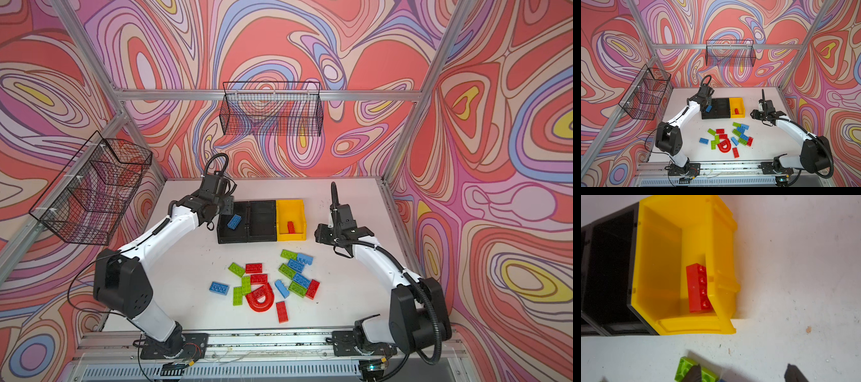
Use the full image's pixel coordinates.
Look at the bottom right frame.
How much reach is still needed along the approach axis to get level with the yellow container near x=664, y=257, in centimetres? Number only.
18.9

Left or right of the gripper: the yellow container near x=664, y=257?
left

